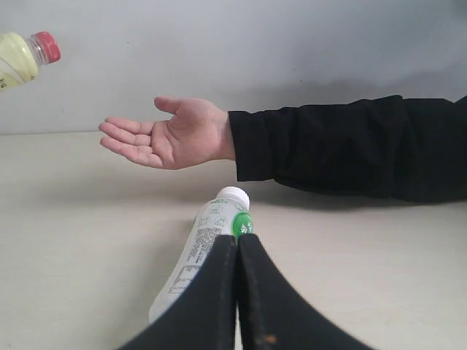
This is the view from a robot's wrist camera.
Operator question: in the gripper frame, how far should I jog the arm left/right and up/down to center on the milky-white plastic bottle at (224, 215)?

Left: 0.7 centimeters, down: 10.0 centimeters

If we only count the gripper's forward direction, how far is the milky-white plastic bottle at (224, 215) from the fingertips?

Approx. 21.1 centimeters

